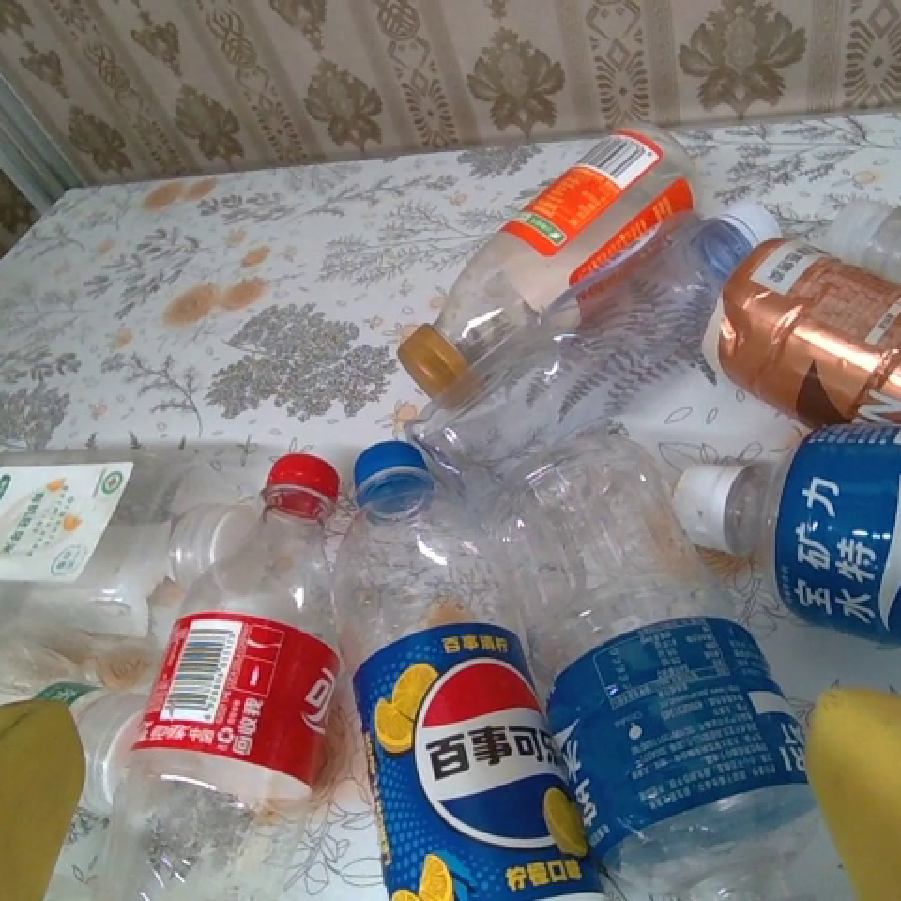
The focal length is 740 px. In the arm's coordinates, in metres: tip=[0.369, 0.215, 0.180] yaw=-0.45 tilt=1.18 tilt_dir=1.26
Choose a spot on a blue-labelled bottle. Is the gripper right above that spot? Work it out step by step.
Blue-labelled bottle: pixel (477, 821)
Going straight down, the gripper lands: below the image
Offset right in the image ≈ -0.026 m
Offset up in the image ≈ 0.016 m
Image right, in the arm's axes = (cos(yaw), sin(yaw)) = (cos(-0.45), sin(-0.45)) = (0.900, -0.435)
Image up, in the arm's axes = (-sin(yaw), cos(yaw)) = (0.435, 0.900)
Move = offset right * image right + offset up * image up = -0.026 * (0.900, -0.435) + 0.016 * (0.435, 0.900) = (-0.016, 0.026) m
New position = tip + move = (0.369, 0.215) + (-0.016, 0.026) = (0.353, 0.241) m
Length of the move = sqrt((-0.016)^2 + 0.026^2) = 0.031 m
Lined up (within 0.02 m)? 0.031 >= 0.02, so no
